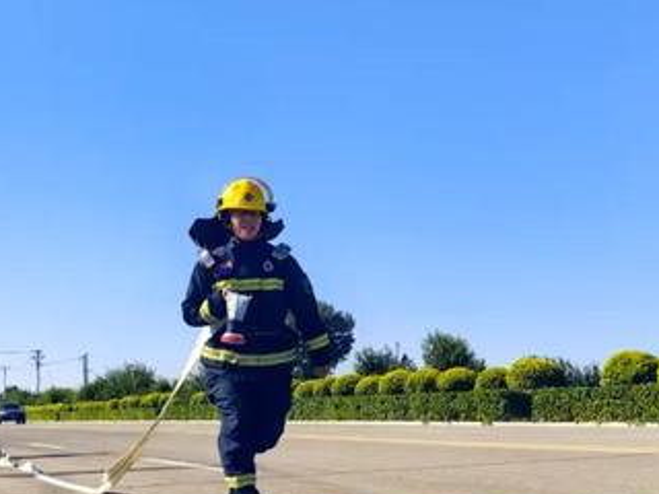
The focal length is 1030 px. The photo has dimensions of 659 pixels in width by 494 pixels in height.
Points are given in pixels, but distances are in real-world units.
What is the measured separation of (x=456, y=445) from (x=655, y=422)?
12816 mm

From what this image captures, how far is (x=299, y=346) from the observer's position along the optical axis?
738cm

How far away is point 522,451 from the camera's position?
43.3ft

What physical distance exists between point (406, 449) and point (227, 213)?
7914 millimetres

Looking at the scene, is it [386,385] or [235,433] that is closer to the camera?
[235,433]

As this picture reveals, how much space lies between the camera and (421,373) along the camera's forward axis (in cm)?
4011

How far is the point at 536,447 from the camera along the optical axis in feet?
46.7

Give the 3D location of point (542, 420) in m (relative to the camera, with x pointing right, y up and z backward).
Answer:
(6.20, -5.14, -30.71)

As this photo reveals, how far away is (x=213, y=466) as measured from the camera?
12175 mm

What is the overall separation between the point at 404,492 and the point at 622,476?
7.32ft

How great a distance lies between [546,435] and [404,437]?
2591 millimetres

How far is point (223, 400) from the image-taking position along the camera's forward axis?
6961 mm

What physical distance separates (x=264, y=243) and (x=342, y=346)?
6842cm

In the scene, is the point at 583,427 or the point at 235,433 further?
the point at 583,427

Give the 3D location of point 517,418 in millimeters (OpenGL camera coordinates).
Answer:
(5772, -5341, -32259)

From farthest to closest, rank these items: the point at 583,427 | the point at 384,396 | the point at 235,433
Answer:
1. the point at 384,396
2. the point at 583,427
3. the point at 235,433

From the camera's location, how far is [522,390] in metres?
32.7

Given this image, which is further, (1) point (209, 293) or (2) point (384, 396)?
(2) point (384, 396)

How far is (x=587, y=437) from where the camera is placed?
17649mm

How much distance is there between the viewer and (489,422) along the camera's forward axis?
3167 centimetres

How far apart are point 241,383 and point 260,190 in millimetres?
1368

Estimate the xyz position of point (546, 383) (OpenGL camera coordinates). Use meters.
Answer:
(6.76, -4.33, -32.89)

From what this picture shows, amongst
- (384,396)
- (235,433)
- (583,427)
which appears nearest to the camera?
(235,433)
